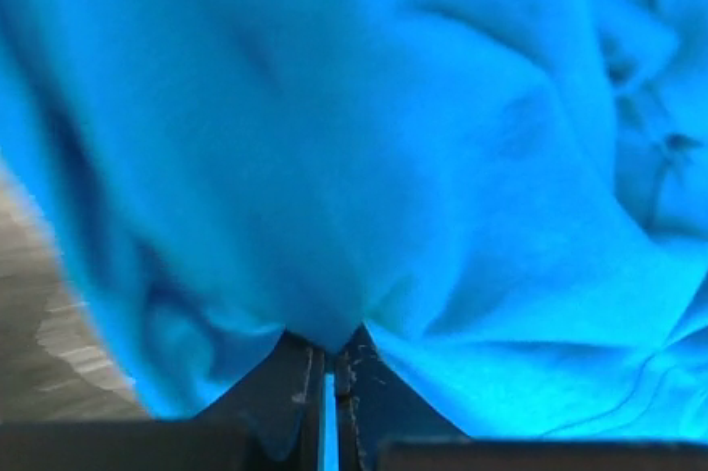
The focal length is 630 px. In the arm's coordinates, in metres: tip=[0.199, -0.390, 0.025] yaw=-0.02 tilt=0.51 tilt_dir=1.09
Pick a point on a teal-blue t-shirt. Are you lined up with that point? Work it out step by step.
Teal-blue t-shirt: at (470, 145)
Spot straight below the gripper: (331, 327)
Error right in the image ≈ 0.025 m
Error up in the image ≈ 0.046 m
Image right, in the arm's axes = (cos(yaw), sin(yaw)) = (cos(-0.02), sin(-0.02)) = (1.000, -0.020)
Image up, in the arm's axes = (-sin(yaw), cos(yaw)) = (0.020, 1.000)
Move = error right · image right + error up · image up = 0.025 · (1.000, -0.020) + 0.046 · (0.020, 1.000) = (0.026, 0.045) m
Target = tip + move = (0.199, -0.390) + (0.026, 0.045) = (0.225, -0.345) m
Length of the move = √(0.026² + 0.045²) = 0.052 m
Lined up (within 0.02 m)? 0.052 ≥ 0.02, so no
